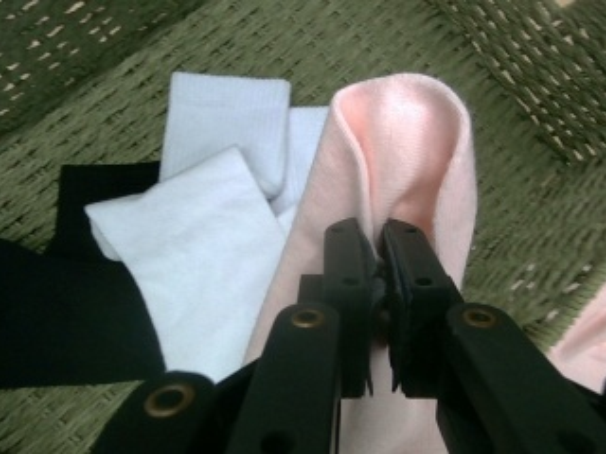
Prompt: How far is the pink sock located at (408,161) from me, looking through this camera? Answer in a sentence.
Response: From where the picture was taken, the pink sock located at (408,161) is about 4.9 in away.

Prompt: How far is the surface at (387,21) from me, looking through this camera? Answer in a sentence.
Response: From where the picture was taken, the surface at (387,21) is about 10.8 in away.

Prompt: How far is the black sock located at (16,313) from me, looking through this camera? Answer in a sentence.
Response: From where the picture was taken, the black sock located at (16,313) is about 8.7 in away.

